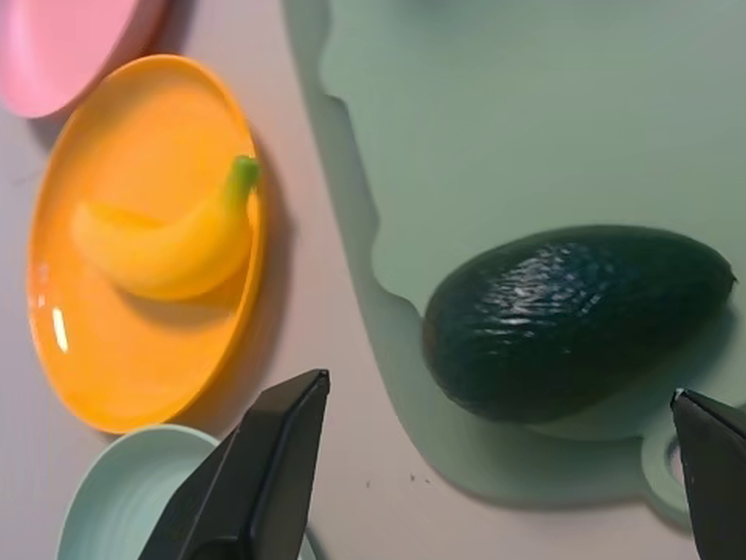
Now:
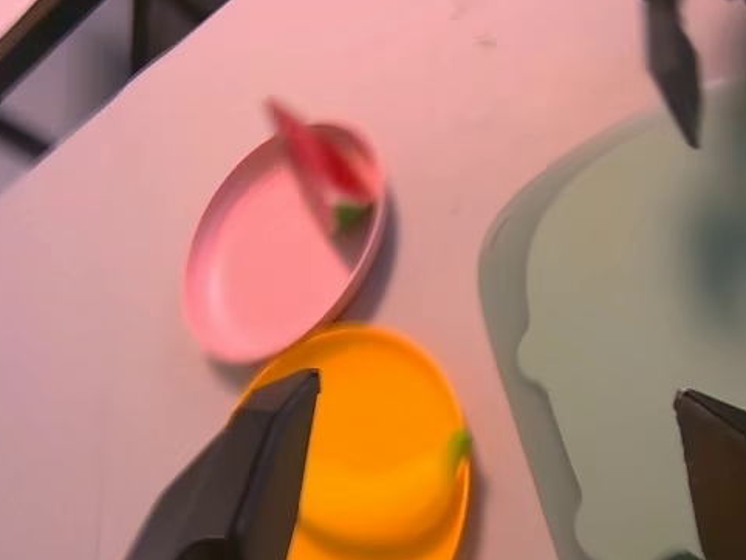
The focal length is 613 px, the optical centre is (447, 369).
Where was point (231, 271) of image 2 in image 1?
[24, 4]
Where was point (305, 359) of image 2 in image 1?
[105, 102]
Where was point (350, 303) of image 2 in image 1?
[157, 29]
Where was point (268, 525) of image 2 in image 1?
on the gripper
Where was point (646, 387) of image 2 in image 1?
[449, 84]
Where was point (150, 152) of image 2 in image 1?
out of view
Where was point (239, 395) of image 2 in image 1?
[49, 156]
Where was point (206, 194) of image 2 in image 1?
out of view
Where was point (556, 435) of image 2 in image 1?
[356, 156]
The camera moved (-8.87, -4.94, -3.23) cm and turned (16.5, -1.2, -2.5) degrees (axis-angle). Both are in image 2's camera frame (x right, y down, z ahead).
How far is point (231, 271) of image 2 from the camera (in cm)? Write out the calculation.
In image 1: (24, 4)
Lens distortion: small
With the camera's turn undone = (24, 4) rotated by (-16.5, 1.2, 2.5) degrees = (101, 201)
Shift in x = 101 - 231 = -130 px
Pixels from centre = 101 - 447 = -346 px
Depth = (focal length * move right - pixels from centre * move ahead) / shift = (613 * (-8.87) - (-346) * (-3.23)) / (-130) = (-5437.31 - 1117.58) / (-130) = -6554.89 / (-130) = 50.4 cm
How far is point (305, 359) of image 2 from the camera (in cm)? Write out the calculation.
In image 1: (105, 102)
Lens distortion: small
With the camera's turn undone = (105, 102) rotated by (-16.5, 1.2, 2.5) degrees = (155, 282)
Shift in x = 155 - 305 = -150 px
Pixels from centre = 155 - 447 = -292 px
Depth = (focal length * move right - pixels from centre * move ahead) / shift = (613 * (-8.87) - (-292) * (-3.23)) / (-150) = (-5437.31 - 943.16) / (-150) = -6380.47 / (-150) = 42.5 cm
